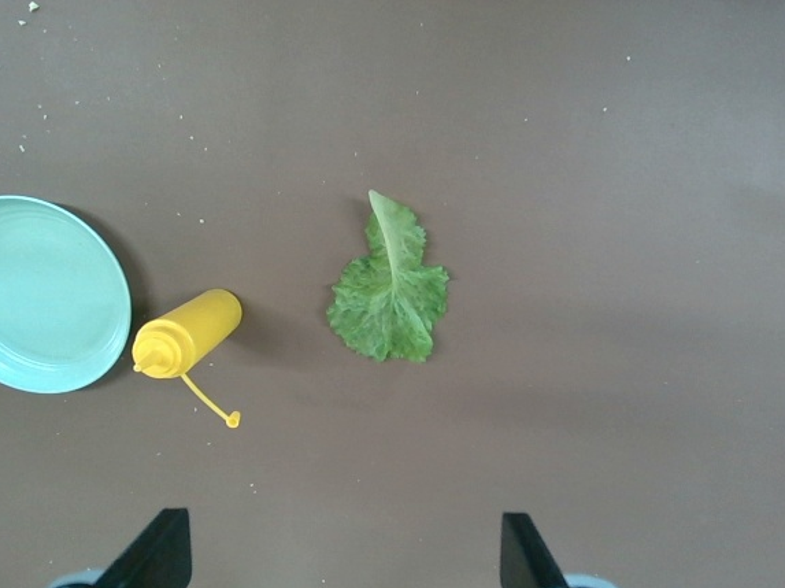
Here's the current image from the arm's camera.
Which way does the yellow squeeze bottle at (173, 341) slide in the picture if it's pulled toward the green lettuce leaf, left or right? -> Right.
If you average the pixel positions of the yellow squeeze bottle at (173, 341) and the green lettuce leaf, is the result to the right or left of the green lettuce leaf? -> Left.
